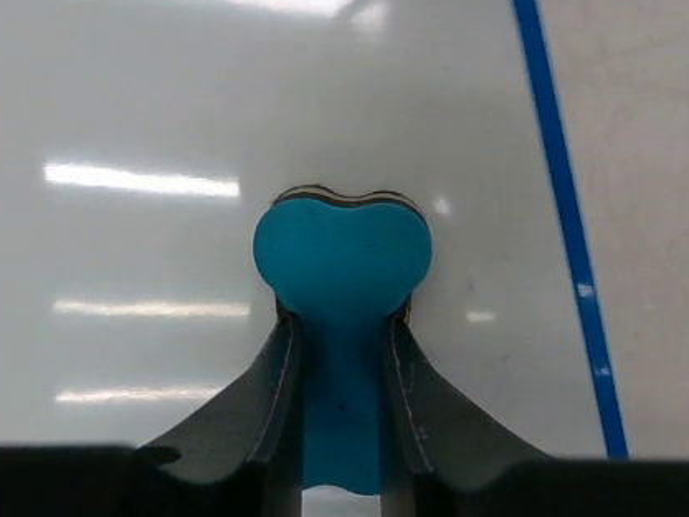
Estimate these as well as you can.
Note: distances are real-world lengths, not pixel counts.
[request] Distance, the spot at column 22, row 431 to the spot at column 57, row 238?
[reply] Estimated: 8.2 cm.
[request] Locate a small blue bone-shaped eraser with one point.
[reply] column 342, row 261
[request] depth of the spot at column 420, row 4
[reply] Around 29.6 cm.
